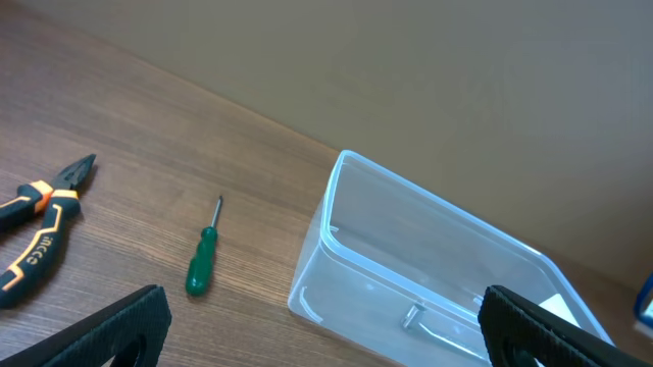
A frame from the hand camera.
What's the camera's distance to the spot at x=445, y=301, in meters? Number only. 0.26
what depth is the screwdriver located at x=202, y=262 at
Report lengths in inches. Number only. 11
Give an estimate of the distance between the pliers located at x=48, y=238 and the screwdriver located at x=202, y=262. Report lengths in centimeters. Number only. 11
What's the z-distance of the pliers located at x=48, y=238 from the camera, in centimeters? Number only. 23
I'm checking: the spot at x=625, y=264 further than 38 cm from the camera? Yes
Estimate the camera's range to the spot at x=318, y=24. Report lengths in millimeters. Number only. 527
